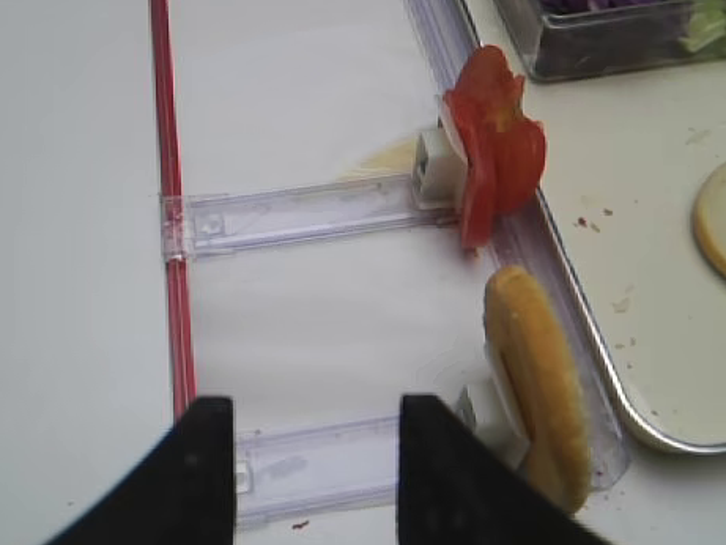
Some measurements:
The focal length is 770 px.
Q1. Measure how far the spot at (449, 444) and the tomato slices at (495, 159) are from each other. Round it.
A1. 29 cm

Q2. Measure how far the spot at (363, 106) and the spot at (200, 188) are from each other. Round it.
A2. 11 cm

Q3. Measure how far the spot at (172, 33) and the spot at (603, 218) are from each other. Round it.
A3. 28 cm

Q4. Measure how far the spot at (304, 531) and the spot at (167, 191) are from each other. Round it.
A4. 20 cm

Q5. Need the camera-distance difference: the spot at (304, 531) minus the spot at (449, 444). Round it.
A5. 22 cm

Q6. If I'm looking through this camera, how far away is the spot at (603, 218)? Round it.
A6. 41 cm

